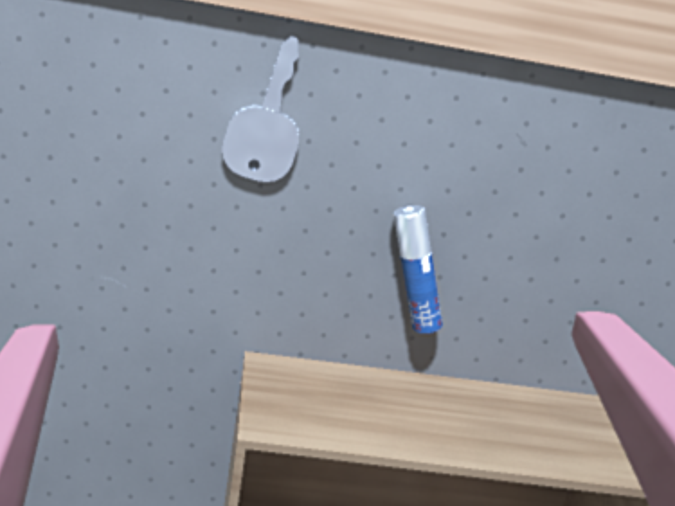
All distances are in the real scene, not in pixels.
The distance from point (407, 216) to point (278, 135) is 0.050 metres.
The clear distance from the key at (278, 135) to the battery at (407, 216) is 0.038 metres.
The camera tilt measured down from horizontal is 68 degrees.
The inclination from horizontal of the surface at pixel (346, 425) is 90 degrees.
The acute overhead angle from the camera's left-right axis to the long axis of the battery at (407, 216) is 80 degrees.
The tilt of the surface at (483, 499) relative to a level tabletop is 0 degrees.
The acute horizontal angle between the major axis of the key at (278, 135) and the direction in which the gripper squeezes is 72 degrees.
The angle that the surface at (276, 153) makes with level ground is 0 degrees.
